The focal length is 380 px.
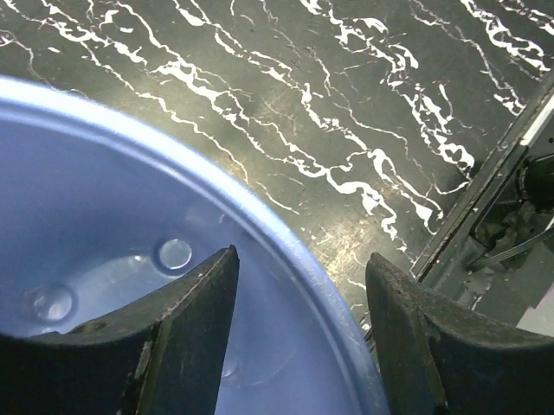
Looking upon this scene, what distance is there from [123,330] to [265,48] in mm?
369

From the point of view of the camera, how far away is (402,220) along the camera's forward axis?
388 mm

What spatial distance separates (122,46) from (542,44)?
1.558 feet

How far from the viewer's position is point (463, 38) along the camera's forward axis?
1.363ft

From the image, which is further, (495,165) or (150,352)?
(495,165)

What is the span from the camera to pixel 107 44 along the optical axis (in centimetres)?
37.6

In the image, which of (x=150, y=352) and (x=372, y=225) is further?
(x=372, y=225)

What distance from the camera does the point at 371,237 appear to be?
38.3cm

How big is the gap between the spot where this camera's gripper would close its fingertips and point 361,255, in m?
0.246

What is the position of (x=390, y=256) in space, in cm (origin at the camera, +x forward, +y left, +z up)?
(38.4, -11.9, -5.1)

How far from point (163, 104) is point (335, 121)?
17.4 cm

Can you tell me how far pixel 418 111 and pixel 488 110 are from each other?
0.087 metres

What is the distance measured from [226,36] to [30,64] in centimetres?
18.5

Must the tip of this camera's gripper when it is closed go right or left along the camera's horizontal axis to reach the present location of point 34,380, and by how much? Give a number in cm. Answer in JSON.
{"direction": "left", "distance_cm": 3.8}

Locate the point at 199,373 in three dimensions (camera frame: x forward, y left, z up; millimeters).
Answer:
(101, 20, -44)

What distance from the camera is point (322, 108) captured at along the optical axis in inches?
15.39

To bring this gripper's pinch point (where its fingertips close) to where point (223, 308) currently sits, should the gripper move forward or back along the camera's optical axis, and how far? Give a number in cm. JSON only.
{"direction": "back", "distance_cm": 2.2}

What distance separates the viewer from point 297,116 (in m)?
0.387

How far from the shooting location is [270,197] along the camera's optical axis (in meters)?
0.378

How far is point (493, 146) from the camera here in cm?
40.7

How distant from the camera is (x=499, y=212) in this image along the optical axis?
0.394 metres

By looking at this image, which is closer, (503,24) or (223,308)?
(223,308)

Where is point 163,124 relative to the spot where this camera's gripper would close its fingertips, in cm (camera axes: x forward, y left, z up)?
(22.5, 11.9, 10.2)

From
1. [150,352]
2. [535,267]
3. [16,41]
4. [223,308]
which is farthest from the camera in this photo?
[535,267]

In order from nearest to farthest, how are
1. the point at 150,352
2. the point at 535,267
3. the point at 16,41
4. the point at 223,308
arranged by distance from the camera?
1. the point at 150,352
2. the point at 223,308
3. the point at 16,41
4. the point at 535,267

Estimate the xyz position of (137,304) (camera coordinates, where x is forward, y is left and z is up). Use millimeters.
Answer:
(94, 34, -24)

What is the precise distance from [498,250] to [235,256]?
0.349 metres
